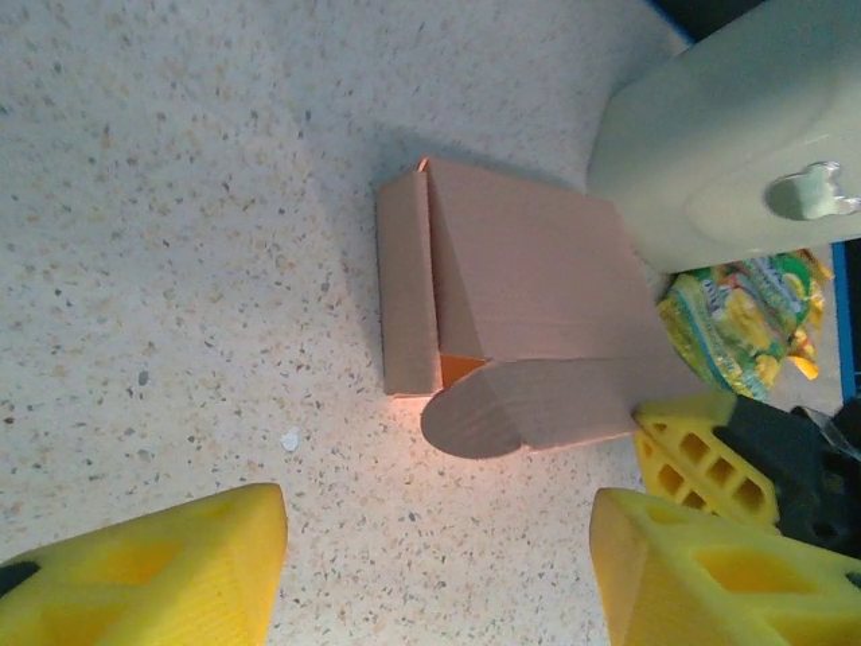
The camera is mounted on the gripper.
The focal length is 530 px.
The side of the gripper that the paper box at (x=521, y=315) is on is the right.
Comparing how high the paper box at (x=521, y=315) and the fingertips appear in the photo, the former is higher.
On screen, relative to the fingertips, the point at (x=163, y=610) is lower.
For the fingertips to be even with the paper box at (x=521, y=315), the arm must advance 13.9 centimeters.
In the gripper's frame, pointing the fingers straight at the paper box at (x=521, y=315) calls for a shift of 3.6 centimeters to the right and 2.9 centimeters down.
